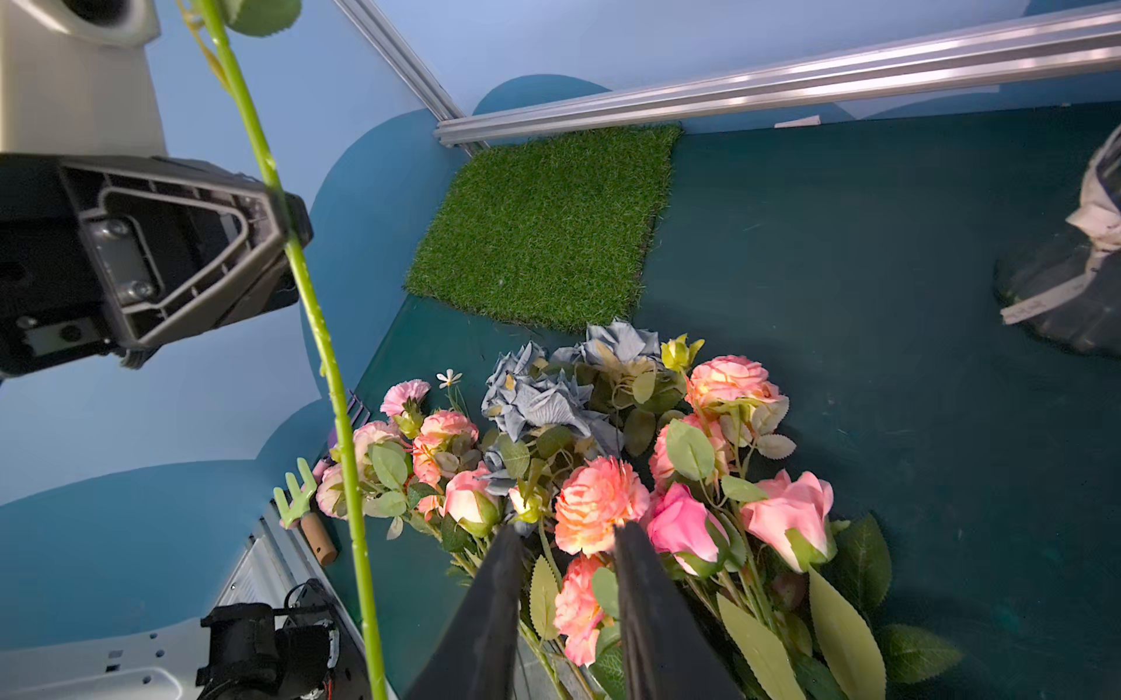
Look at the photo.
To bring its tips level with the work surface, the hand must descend 29 cm.
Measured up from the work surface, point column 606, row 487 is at 11 cm.
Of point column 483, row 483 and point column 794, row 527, point column 794, row 527 is lower.
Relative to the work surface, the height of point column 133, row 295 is 37 cm.
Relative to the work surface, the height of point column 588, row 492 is 12 cm.
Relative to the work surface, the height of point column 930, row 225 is 0 cm.
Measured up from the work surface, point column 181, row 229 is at 37 cm.
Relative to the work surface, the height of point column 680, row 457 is 7 cm.
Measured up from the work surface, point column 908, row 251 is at 0 cm.
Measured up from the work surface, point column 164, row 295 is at 36 cm.
